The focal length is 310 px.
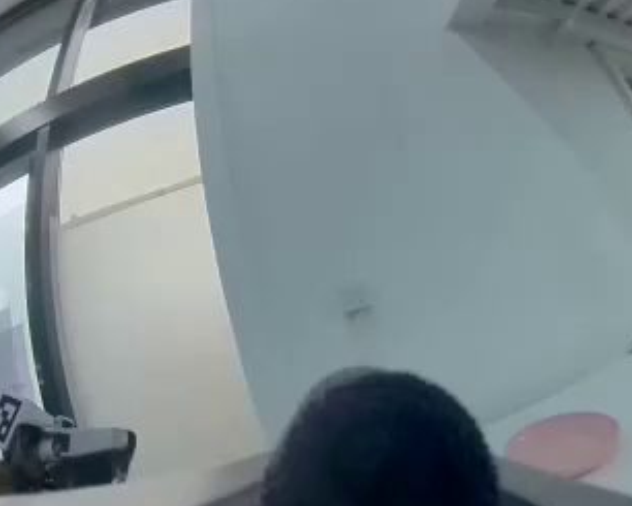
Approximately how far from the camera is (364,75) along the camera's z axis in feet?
3.795

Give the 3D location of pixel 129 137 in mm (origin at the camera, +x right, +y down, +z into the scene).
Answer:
(-949, -583, 1476)

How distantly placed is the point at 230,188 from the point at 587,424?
1.158 metres

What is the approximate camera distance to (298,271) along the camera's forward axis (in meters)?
0.946

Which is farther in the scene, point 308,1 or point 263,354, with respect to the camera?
point 308,1

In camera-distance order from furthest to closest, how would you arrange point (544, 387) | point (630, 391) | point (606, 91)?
point (606, 91) > point (544, 387) > point (630, 391)

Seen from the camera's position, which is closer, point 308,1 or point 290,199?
point 290,199

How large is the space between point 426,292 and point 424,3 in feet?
4.808

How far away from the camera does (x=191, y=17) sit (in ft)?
4.112

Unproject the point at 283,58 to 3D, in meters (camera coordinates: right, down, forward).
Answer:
(-0.150, -0.780, 1.180)

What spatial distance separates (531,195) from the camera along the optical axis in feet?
3.330

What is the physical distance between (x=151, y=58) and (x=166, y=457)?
1.854 metres

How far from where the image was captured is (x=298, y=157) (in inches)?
41.42

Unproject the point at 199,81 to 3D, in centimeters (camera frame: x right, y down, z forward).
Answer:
(-46.1, -65.3, 113.0)

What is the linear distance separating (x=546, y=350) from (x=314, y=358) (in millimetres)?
801

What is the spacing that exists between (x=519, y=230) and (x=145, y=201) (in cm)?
154.4

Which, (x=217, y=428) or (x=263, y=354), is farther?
(x=217, y=428)

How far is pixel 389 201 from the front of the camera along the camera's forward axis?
39.62 inches

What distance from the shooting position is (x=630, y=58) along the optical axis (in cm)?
133.9

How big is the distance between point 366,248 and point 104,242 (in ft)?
3.750

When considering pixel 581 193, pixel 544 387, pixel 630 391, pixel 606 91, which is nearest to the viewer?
pixel 630 391

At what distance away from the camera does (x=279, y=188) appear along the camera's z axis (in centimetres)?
102.0

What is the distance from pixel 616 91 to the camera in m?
1.218
